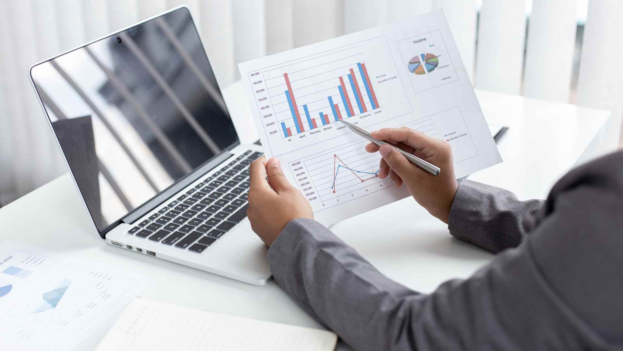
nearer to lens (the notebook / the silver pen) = The notebook
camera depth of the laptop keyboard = 1075 millimeters
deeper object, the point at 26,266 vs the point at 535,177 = The point at 535,177
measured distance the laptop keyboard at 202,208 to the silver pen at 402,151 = 262 millimeters
